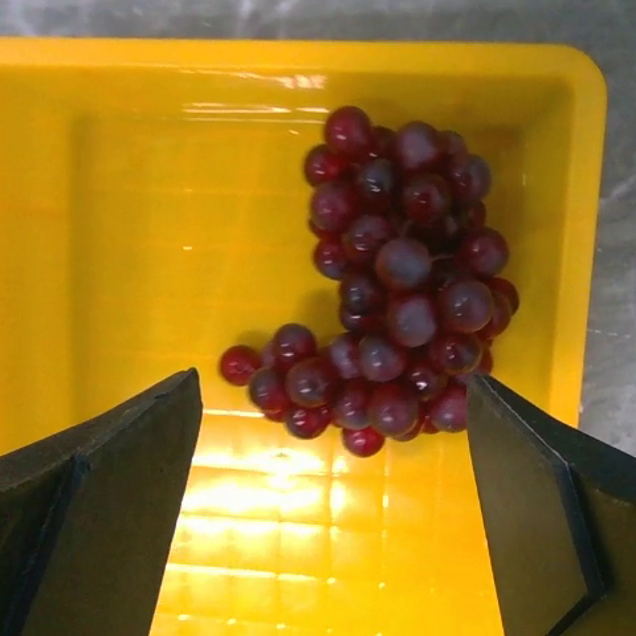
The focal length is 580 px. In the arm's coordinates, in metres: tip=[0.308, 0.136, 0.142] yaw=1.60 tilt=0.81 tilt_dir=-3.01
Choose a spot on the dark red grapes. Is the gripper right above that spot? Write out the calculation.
Dark red grapes: pixel (400, 285)
Going straight down, the gripper lands at: (364, 349)
Offset right in the picture ≈ 0.015 m
Offset up in the picture ≈ 0.025 m
Picture right, in the arm's axes = (cos(yaw), sin(yaw)) = (cos(1.60), sin(1.60)) = (-0.029, 1.000)
Picture up, in the arm's axes = (-sin(yaw), cos(yaw)) = (-1.000, -0.029)
Move = offset right · picture right + offset up · picture up = 0.015 · (-0.029, 1.000) + 0.025 · (-1.000, -0.029) = (-0.025, 0.014) m
New position = tip + move = (0.308, 0.136) + (-0.025, 0.014) = (0.283, 0.150) m
Distance to move = √((-0.025)² + 0.014²) = 0.029 m
Lined up (within 0.02 m)? 0.029 ≥ 0.02, so no
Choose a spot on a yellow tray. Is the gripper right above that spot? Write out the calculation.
Yellow tray: pixel (274, 53)
Going straight down, the gripper lands at: (364, 349)
Offset right in the picture ≈ -0.032 m
Offset up in the picture ≈ 0.110 m
Picture right, in the arm's axes = (cos(yaw), sin(yaw)) = (cos(1.60), sin(1.60)) = (-0.029, 1.000)
Picture up, in the arm's axes = (-sin(yaw), cos(yaw)) = (-1.000, -0.029)
Move = offset right · picture right + offset up · picture up = -0.032 · (-0.029, 1.000) + 0.110 · (-1.000, -0.029) = (-0.109, -0.035) m
New position = tip + move = (0.308, 0.136) + (-0.109, -0.035) = (0.199, 0.101) m
Distance to move = √((-0.109)² + (-0.035)²) = 0.114 m
Lined up (within 0.02 m)? 0.114 ≥ 0.02, so no
